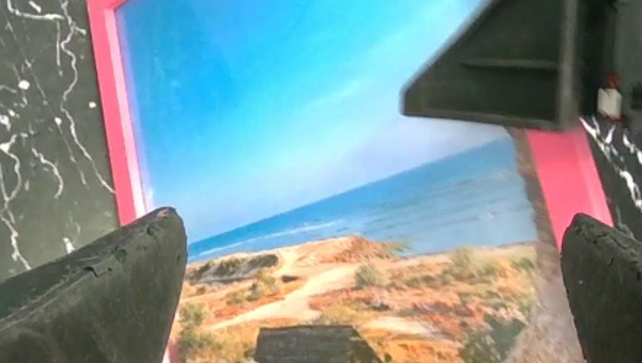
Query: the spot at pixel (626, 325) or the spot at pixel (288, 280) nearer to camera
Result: spot at pixel (626, 325)
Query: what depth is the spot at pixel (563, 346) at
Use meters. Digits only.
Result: 0.269
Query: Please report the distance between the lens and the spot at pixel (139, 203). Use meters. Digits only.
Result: 0.470
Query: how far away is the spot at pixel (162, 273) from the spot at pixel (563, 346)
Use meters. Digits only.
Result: 0.197
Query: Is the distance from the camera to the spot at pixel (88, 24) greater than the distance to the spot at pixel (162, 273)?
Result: Yes.
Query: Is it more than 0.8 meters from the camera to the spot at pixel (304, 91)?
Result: No.
